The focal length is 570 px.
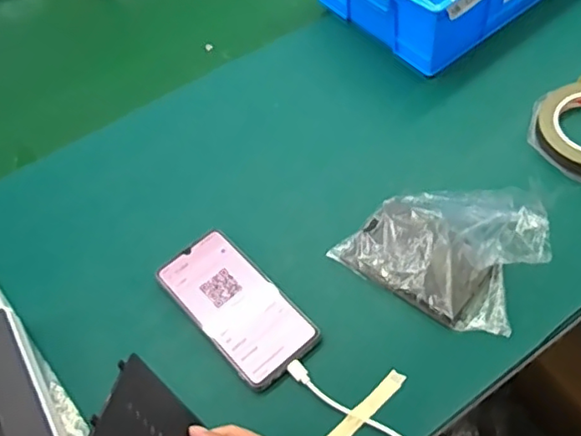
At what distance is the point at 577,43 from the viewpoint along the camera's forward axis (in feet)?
2.100

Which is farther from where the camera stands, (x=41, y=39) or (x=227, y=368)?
(x=41, y=39)

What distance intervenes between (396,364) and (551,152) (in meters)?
0.260

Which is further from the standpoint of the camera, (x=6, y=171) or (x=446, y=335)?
(x=6, y=171)

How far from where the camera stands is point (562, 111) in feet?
1.865

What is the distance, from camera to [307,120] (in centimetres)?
61.2

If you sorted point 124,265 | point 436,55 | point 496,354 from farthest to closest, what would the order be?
point 436,55, point 124,265, point 496,354

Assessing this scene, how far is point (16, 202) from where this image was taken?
0.597 meters

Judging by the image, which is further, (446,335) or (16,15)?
(16,15)

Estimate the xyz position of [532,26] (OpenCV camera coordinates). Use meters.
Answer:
(0.282, -0.221, 0.661)

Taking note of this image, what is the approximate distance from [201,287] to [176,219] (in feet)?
0.302

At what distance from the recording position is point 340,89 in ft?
2.069

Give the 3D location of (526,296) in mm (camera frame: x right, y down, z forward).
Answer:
(202, 67, 467)

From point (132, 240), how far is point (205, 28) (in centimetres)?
30.3

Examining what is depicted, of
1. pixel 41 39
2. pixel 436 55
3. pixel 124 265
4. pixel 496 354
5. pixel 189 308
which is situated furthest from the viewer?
pixel 41 39

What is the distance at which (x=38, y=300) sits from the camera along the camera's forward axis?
53.0 centimetres

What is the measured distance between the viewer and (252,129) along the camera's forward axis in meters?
0.615

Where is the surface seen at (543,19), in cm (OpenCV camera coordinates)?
(29.6, -23.0, 66.3)

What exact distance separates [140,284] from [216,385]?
12.6 cm

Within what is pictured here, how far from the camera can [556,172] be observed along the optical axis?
1.776 ft

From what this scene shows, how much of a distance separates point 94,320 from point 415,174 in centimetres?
32.4

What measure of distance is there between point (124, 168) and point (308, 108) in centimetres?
20.0

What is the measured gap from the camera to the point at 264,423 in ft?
1.434
